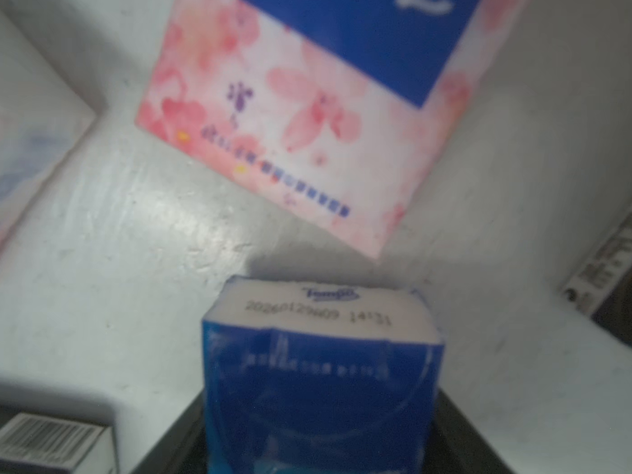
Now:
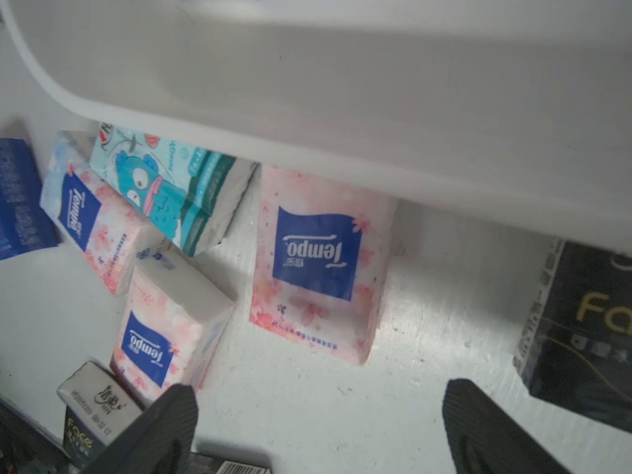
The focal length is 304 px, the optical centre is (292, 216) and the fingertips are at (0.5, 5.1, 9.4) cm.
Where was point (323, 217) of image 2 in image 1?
out of view
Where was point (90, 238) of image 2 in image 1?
out of view
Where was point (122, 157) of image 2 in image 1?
out of view
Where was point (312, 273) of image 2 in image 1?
[356, 14]
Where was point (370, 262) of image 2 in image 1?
[501, 24]
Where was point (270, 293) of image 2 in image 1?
[219, 46]
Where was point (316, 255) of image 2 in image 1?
out of view
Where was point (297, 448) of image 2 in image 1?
[171, 397]
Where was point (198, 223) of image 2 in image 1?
out of view
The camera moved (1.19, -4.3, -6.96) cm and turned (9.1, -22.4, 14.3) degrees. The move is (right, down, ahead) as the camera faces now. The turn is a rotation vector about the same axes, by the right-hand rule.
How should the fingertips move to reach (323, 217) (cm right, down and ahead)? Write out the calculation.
Match in image 1: out of view, so can't triangulate
Depth by eye ≈ 10.4 cm
Right of the camera = (x − centre x) × depth / focal length = (323 − 292) × 10.4 / 304 = 1.1 cm
Down from the camera = (y − centre y) × depth / focal length = (217 − 216) × 10.4 / 304 = 0.0 cm
From the fingertips = (right, down, depth) − fingertips = (1.1, 0.0, 10.4) − (0.5, 5.1, 9.4) = (0.6, -5.1, 1.0) cm
Between the fingers? no
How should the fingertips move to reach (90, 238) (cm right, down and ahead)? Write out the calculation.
Match in image 1: out of view, so can't triangulate
Depth by eye ≈ 15.9 cm
Right of the camera = (x − centre x) × depth / focal length = (90 − 292) × 15.9 / 304 = -10.6 cm
Down from the camera = (y − centre y) × depth / focal length = (238 − 216) × 15.9 / 304 = 1.2 cm
From the fingertips = (right, down, depth) − fingertips = (-10.6, 1.2, 15.9) − (0.5, 5.1, 9.4) = (-11.1, -3.9, 6.5) cm
Between the fingers? no
